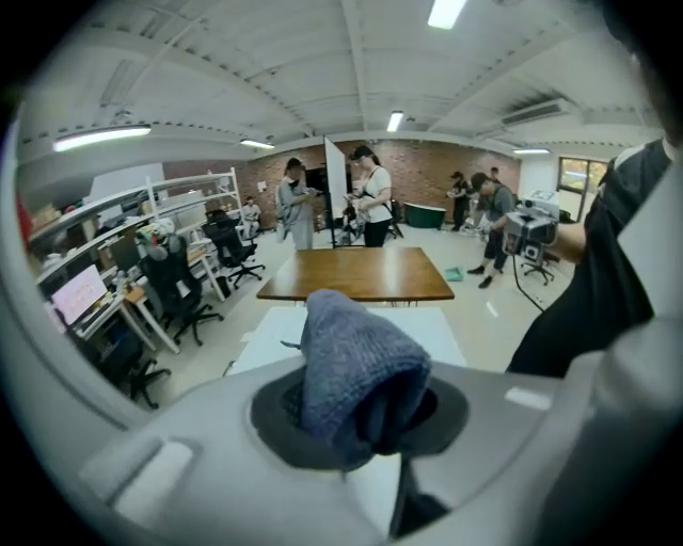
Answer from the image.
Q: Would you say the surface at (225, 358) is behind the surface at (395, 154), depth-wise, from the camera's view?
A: no
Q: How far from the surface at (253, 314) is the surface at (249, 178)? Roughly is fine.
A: Just about 4.7 metres.
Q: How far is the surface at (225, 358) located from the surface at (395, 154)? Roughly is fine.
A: I get 5.1 metres.
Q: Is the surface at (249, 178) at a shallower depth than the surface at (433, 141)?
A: no
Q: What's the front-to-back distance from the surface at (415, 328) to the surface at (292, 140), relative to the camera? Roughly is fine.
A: 3.4 metres.
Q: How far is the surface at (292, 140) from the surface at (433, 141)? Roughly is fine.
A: Around 3.8 metres, point to point.
